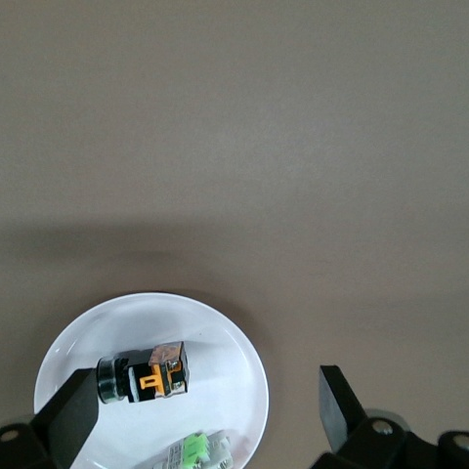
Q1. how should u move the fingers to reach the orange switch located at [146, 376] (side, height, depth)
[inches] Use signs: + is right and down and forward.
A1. -2.1, 2.3, 4.3

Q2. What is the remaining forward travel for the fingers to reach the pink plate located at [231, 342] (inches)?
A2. 5.6

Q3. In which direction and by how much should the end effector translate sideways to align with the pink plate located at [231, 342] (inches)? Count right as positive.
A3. 0.4

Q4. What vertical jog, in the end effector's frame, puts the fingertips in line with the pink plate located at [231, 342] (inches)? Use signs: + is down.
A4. 1.7

